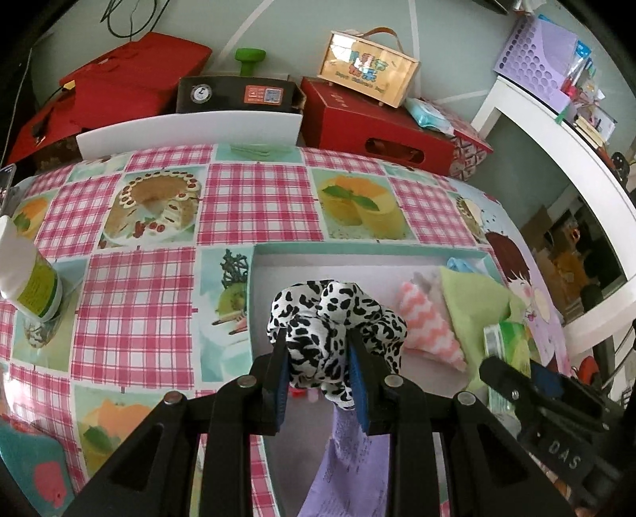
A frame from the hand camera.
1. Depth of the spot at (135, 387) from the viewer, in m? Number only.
0.129
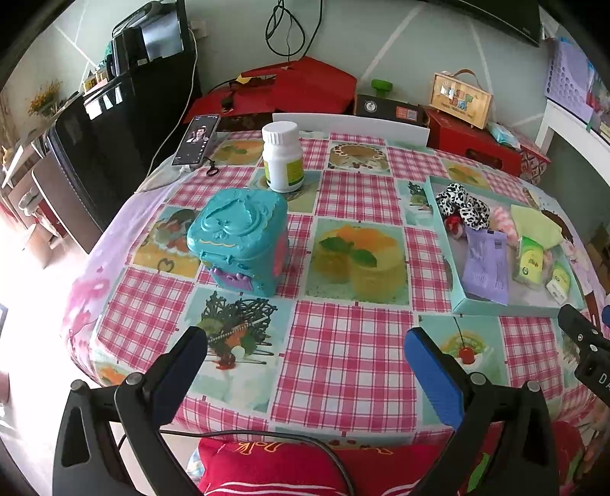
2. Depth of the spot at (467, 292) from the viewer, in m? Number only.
0.202
